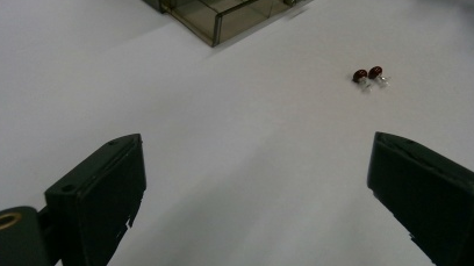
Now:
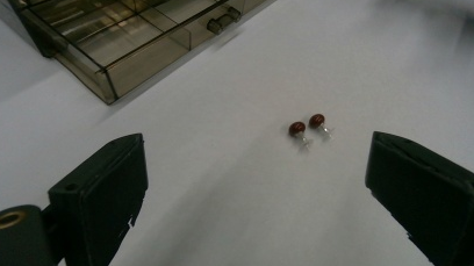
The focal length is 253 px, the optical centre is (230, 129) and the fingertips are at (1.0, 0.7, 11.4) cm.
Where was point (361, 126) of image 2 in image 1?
[411, 80]
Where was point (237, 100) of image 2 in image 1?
[309, 54]
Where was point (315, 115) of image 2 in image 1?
[374, 67]
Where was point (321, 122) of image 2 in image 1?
[379, 73]
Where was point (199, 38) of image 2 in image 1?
[276, 9]
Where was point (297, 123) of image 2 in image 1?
[361, 70]
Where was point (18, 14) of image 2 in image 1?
out of view
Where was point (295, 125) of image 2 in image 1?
[359, 72]
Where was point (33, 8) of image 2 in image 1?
out of view
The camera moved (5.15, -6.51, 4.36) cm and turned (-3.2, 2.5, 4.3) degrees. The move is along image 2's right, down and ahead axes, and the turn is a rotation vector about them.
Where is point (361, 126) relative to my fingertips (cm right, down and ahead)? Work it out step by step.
In image 1: (411, 80)
Lens distortion: small
Without the rotation = (411, 80) rotated by (3.2, -2.5, -4.3) degrees = (393, 54)
Shift in y = 54 - 126 = -72 px
Pixels from centre = 54 - 129 = -75 px
Depth = (focal length * move down - pixels from centre * move ahead) / shift = (253 * (-6.51) - (-75) * 4.36) / (-72) = (-1647.03 - (-327)) / (-72) = -1320.03 / (-72) = 18.3 cm
Right of the camera = (x - centre x) * depth / focal length = (361 - 230) * 18.3 / 253 = 9.5 cm
Down from the camera = (y - centre y) * depth / focal length = (126 - 129) * 18.3 / 253 = -0.2 cm
From the fingertips = (right, down, depth) - fingertips = (9.5, -0.2, 18.3) - (1.0, 0.7, 11.4) = (8.5, -0.9, 6.9) cm
If I closed now, would that point be between the fingertips? no
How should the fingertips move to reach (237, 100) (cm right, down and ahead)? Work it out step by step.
In image 1: (309, 54)
Lens distortion: small
Without the rotation = (309, 54) rotated by (3.2, -2.5, -4.3) degrees = (292, 34)
Shift in y = 34 - 100 = -66 px
Pixels from centre = 34 - 129 = -95 px
Depth = (focal length * move down - pixels from centre * move ahead) / shift = (253 * (-6.51) - (-95) * 4.36) / (-66) = (-1647.03 - (-414.2)) / (-66) = -1232.83 / (-66) = 18.7 cm
Right of the camera = (x - centre x) * depth / focal length = (237 - 230) * 18.7 / 253 = 0.5 cm
Down from the camera = (y - centre y) * depth / focal length = (100 - 129) * 18.7 / 253 = -2.1 cm
From the fingertips = (right, down, depth) - fingertips = (0.5, -2.1, 18.7) - (1.0, 0.7, 11.4) = (-0.5, -2.8, 7.3) cm
If I closed now, would that point be between the fingertips? no
